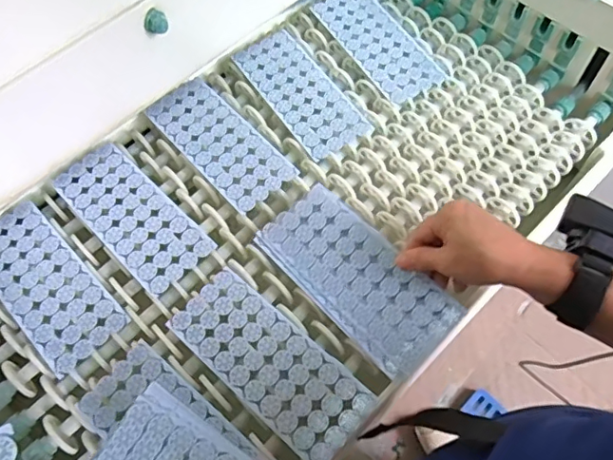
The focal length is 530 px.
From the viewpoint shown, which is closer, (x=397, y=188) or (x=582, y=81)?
(x=397, y=188)

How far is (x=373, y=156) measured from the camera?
23.46 inches

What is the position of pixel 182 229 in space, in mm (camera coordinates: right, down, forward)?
(-128, 0, 552)

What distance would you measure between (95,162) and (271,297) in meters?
0.254

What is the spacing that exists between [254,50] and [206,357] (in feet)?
1.272

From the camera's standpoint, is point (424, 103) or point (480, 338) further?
point (480, 338)

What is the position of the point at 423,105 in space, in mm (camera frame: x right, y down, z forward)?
(138, -147, 630)

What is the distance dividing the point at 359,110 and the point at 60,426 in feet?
1.476

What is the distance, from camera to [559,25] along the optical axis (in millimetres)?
612

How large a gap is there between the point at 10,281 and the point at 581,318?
527mm

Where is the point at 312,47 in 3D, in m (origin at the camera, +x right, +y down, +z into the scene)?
(0.007, -0.230, 0.674)

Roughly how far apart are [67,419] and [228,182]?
0.279 m

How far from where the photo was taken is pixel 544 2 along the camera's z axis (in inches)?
23.92

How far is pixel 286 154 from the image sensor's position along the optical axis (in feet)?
2.026

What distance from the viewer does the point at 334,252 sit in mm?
522

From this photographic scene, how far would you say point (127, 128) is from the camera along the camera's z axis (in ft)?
2.125

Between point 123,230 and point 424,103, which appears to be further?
point 424,103

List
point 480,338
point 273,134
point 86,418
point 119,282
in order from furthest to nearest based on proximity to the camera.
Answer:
point 480,338 → point 273,134 → point 119,282 → point 86,418

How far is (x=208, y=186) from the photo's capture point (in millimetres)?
582

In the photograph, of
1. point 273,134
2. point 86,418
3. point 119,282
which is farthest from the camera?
point 273,134

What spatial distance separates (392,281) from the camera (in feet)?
1.649

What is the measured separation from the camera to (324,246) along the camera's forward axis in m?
0.525

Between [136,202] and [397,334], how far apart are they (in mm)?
304
